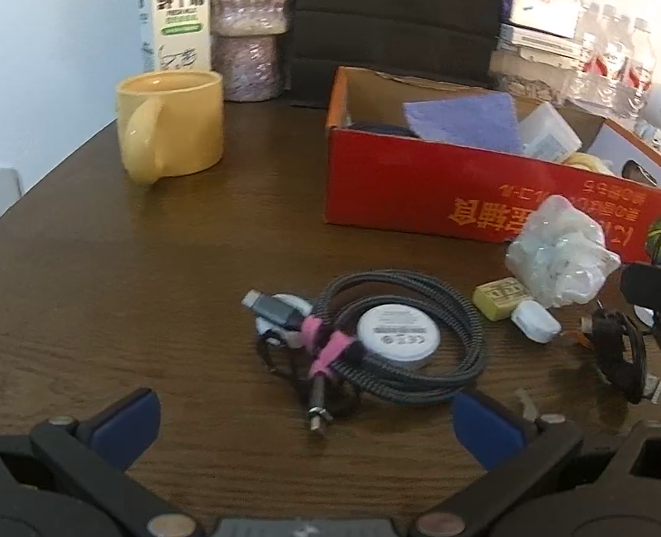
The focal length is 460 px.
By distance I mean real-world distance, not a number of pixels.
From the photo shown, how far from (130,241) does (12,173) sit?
701mm

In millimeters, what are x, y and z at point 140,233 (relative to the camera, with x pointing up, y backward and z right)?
(25, -300, -132)

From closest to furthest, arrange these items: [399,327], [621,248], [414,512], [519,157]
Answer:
[414,512]
[399,327]
[519,157]
[621,248]

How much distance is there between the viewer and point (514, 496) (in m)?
0.065

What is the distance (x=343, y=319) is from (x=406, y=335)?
3.2 cm

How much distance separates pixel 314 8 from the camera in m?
0.511

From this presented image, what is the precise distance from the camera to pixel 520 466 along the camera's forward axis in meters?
0.074

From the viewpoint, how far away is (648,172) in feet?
1.253

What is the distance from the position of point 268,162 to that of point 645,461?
38.2 cm

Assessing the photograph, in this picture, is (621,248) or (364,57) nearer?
(621,248)

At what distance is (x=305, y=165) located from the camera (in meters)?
0.409

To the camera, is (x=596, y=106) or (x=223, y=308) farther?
(x=596, y=106)

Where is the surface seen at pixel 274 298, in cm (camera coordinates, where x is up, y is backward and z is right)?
(-1.4, -21.4, -2.6)

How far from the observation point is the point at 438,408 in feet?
0.656

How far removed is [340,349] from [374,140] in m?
0.146

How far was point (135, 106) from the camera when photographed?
12.91 inches

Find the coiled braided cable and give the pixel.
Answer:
[467, 342]

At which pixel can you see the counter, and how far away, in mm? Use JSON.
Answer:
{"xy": [65, 269], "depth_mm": 260}

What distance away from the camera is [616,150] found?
441mm
